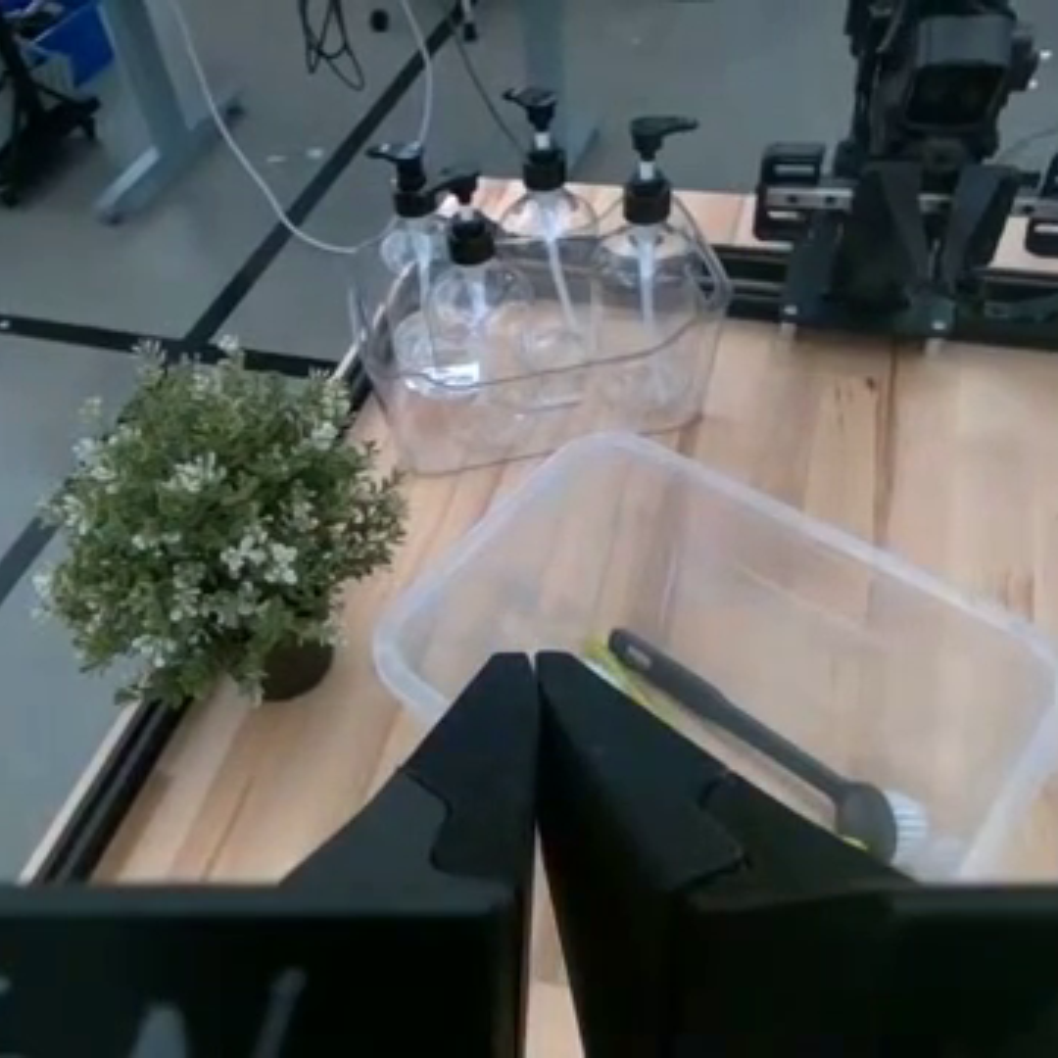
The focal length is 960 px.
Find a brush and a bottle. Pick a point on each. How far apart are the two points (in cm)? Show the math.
Brush: pixel (877, 812), depth ≈ 46.9 cm
Bottle: pixel (551, 224), depth ≈ 65.2 cm
Offset in the image plane ≈ 37.9 cm
Depth offset = 65.2 − 46.9 = 18.3 cm
Straight-line distance = √(offset in the image plane² + depth offset²) = √(37.9² + 18.3²) = 42.1 cm
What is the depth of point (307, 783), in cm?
55.5
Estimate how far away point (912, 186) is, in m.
0.501
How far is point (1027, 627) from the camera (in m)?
0.393
